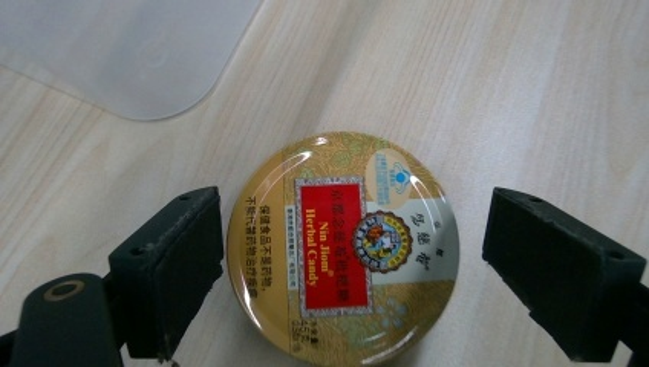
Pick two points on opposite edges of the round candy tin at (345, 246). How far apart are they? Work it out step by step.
True size ≈ 6.9 cm
Opposite edges: (261, 331), (425, 168)
Size in pixels = √((425 - 261)² + (331 - 168)²) = 231 px
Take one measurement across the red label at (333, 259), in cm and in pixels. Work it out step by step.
True size ≈ 3.6 cm
Opposite edges: (329, 185), (336, 308)
Size in pixels = √((336 - 329)² + (308 - 185)²) = 123 px
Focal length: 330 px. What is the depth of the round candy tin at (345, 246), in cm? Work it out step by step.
Depth = focal length × true size / size in pixels = 330 × 6.9 / 231 = 9.9 cm
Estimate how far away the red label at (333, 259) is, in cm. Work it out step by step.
Depth = focal length × true size / size in pixels = 330 × 3.6 / 123 = 9.7 cm
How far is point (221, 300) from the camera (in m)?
0.117
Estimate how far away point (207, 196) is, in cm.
9.1
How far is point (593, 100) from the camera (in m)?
0.137
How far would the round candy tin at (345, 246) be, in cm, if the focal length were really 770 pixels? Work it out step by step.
Depth = focal length × true size / size in pixels = 770 × 6.9 / 231 = 23.0 cm
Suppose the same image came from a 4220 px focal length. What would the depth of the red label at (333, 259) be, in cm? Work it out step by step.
Depth = focal length × true size / size in pixels = 4220 × 3.6 / 123 = 123.5 cm
